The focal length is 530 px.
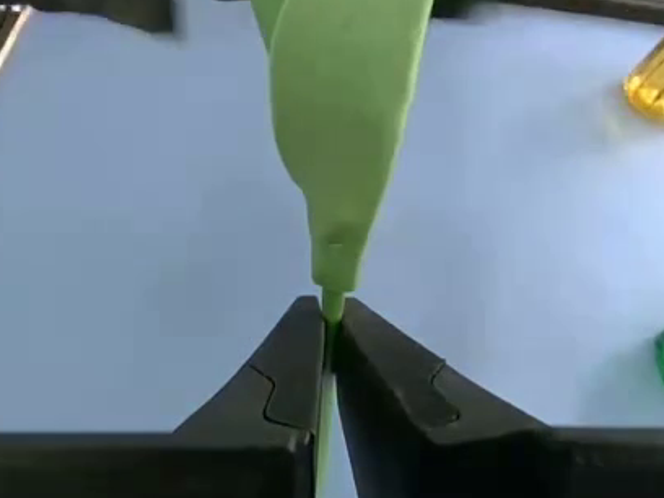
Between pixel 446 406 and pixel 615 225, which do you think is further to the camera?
pixel 615 225

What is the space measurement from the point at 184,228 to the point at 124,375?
10.1 cm

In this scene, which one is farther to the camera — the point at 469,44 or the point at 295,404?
the point at 469,44

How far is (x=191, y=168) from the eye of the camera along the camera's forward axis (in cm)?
36.2

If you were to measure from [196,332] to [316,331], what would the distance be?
0.738 ft

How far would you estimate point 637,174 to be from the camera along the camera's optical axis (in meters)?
0.446

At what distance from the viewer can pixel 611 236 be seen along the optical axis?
0.402 metres

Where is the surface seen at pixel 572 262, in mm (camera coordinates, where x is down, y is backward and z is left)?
(9, -381, -165)

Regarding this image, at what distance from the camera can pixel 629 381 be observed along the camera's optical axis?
0.337 m

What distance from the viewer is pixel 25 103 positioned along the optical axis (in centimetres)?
36.6

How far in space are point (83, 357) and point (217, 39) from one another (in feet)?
0.970

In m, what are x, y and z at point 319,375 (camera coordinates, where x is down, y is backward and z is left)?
(0.017, -0.073, 0.002)

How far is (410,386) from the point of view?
0.231 ft

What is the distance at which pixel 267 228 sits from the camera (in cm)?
34.6

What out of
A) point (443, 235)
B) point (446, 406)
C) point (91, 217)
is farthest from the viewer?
point (443, 235)

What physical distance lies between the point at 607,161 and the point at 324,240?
425 millimetres

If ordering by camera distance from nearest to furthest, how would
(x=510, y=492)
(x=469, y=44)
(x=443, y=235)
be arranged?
(x=510, y=492) → (x=443, y=235) → (x=469, y=44)

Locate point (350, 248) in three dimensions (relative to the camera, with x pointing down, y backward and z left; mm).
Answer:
(0, -95, -3)

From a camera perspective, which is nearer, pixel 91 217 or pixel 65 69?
pixel 91 217

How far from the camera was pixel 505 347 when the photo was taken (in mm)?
333

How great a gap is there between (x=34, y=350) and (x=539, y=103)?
0.437 meters

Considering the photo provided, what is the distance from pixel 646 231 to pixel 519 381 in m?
0.178

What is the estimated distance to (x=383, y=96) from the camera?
83 millimetres
